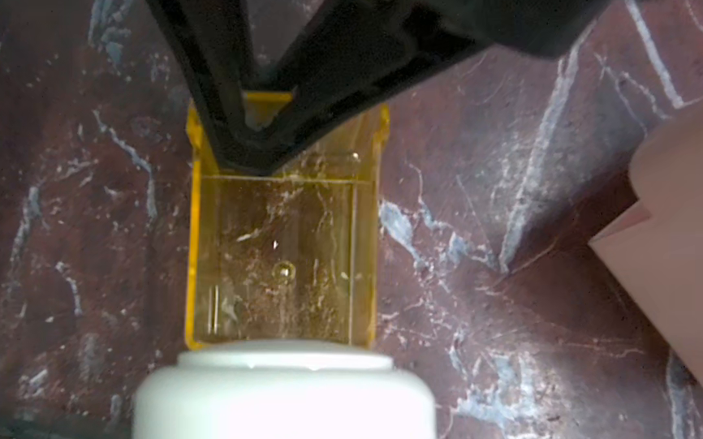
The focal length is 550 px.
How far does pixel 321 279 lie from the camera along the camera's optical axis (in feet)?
0.52

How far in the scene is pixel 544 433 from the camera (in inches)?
6.05

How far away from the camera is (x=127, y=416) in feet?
0.46

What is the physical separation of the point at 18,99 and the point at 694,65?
207mm

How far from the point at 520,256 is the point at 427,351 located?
0.04 metres

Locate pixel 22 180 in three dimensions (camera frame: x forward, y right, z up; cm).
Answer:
(15.4, -9.8, 1.1)

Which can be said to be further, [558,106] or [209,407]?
[558,106]

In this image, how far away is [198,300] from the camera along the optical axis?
15.1cm

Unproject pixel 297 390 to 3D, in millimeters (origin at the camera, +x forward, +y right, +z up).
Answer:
(69, -7, -21)

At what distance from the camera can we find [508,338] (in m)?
0.16

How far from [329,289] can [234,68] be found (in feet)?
0.21

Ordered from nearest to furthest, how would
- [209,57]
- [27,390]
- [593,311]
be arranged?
[209,57] < [27,390] < [593,311]

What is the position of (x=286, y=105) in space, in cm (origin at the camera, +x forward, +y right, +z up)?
(13.0, -1.6, 2.4)

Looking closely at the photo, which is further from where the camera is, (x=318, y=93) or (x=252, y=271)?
(x=252, y=271)

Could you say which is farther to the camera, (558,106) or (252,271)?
(558,106)

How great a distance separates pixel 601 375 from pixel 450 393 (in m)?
0.04

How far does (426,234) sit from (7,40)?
14.0cm

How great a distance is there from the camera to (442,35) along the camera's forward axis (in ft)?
0.32

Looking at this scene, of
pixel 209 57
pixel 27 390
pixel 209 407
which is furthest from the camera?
pixel 27 390

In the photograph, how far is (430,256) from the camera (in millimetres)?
163

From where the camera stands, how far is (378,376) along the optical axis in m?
0.07

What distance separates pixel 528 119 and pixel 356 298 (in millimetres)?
73

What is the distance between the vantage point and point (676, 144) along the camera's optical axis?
12.6 cm
